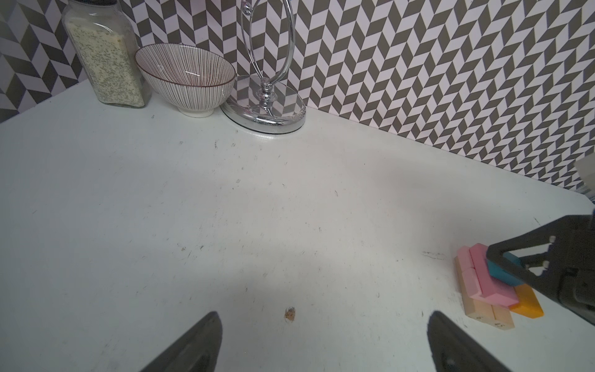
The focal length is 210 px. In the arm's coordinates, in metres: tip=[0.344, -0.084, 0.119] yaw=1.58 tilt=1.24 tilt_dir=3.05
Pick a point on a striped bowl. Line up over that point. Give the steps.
Striped bowl: at (191, 75)
Going straight down, the gripper lands at: (283, 362)
Offset right in the image ≈ -0.188 m
Offset up in the image ≈ 0.333 m
Image right, in the arm's axes = (cos(yaw), sin(yaw)) = (cos(1.58), sin(1.58)) = (-0.009, 1.000)
Image up, in the arm's axes = (-sin(yaw), cos(yaw)) = (-1.000, -0.009)
Move = offset right × image right + offset up × image up = -0.188 × (-0.009, 1.000) + 0.333 × (-1.000, -0.009) = (-0.331, -0.191) m
New position = tip + move = (0.344, -0.084) + (-0.331, -0.191) = (0.013, -0.275) m
Length of the move = √((-0.331)² + (-0.191)²) = 0.382 m
Lined up to begin with (within 0.02 m)? 0.382 ≥ 0.02, so no
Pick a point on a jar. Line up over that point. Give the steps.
Jar: at (98, 26)
Going straight down, the gripper lands at: (283, 362)
Offset right in the image ≈ -0.240 m
Offset up in the image ≈ 0.254 m
Image right, in the arm's axes = (cos(yaw), sin(yaw)) = (cos(1.58), sin(1.58)) = (-0.009, 1.000)
Image up, in the arm's axes = (-sin(yaw), cos(yaw)) = (-1.000, -0.009)
Move = offset right × image right + offset up × image up = -0.240 × (-0.009, 1.000) + 0.254 × (-1.000, -0.009) = (-0.252, -0.242) m
New position = tip + move = (0.344, -0.084) + (-0.252, -0.242) = (0.092, -0.326) m
Length of the move = √((-0.252)² + (-0.242)²) = 0.349 m
Lined up to begin with (within 0.02 m)? 0.349 ≥ 0.02, so no
